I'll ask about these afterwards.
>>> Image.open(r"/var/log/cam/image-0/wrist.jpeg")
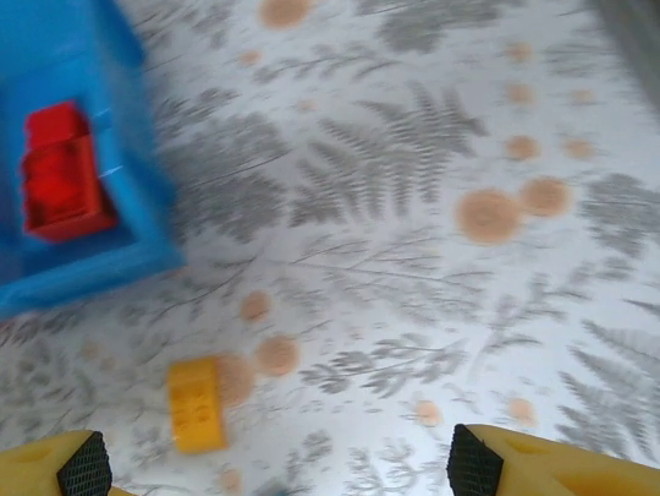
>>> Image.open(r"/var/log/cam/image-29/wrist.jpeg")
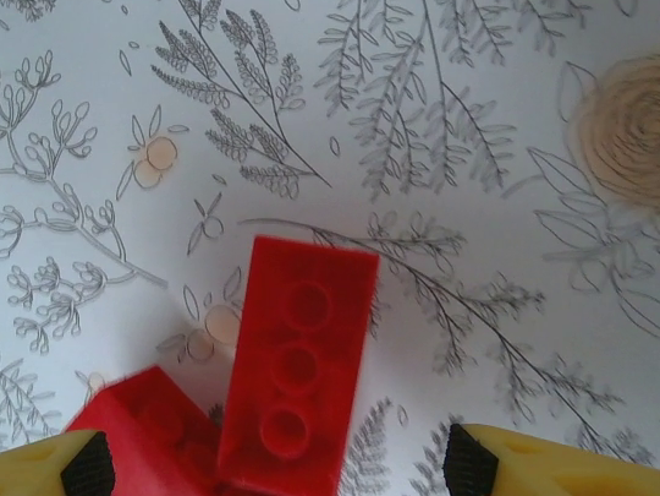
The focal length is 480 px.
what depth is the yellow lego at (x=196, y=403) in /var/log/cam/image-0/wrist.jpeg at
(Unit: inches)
12.5 inches

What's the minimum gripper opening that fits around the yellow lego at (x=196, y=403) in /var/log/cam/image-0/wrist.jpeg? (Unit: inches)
1.4 inches

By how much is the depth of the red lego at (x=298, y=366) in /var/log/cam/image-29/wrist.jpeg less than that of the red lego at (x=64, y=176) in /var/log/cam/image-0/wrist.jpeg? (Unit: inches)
9.1 inches

